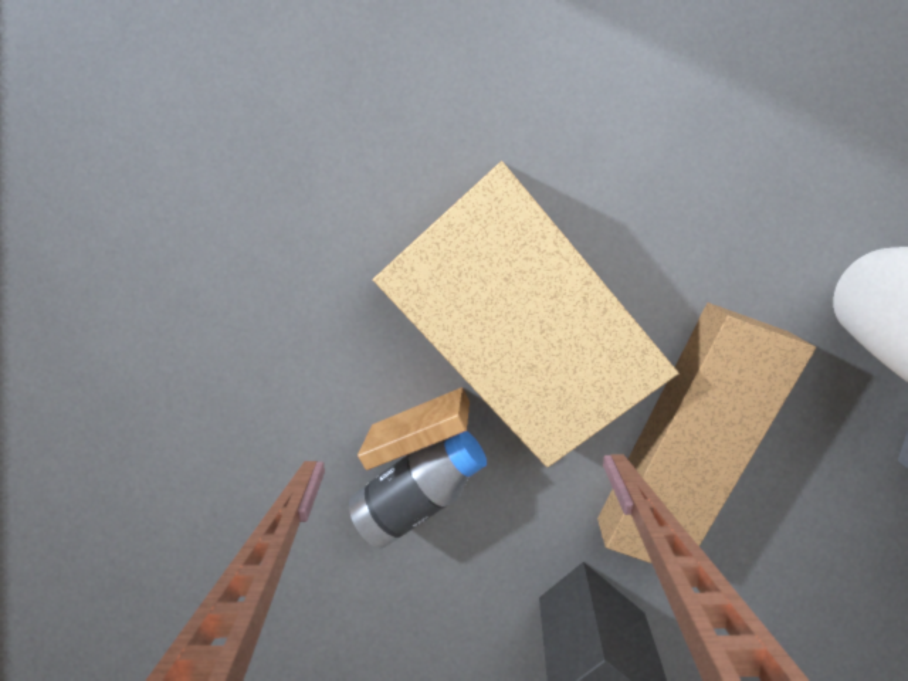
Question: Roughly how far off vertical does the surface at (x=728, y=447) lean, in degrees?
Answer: 90

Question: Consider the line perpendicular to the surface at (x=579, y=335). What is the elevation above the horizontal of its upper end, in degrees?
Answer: 90

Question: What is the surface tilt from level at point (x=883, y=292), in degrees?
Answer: 83

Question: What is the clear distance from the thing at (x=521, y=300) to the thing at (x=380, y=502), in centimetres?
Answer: 4

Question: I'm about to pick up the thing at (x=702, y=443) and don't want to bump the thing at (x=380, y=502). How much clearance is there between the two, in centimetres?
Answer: 10

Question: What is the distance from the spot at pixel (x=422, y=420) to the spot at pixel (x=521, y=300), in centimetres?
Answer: 11

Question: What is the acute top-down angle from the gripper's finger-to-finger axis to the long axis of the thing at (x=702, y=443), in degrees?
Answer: 70

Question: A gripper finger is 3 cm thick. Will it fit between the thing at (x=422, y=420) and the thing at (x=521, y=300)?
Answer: No

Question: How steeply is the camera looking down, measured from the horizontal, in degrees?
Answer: 72

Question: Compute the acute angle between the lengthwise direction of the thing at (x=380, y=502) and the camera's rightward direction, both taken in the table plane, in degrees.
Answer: 40

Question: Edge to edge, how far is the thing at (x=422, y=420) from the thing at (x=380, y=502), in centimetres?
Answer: 1

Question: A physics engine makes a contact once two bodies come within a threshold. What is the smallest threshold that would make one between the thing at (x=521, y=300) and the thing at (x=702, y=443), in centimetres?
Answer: 2

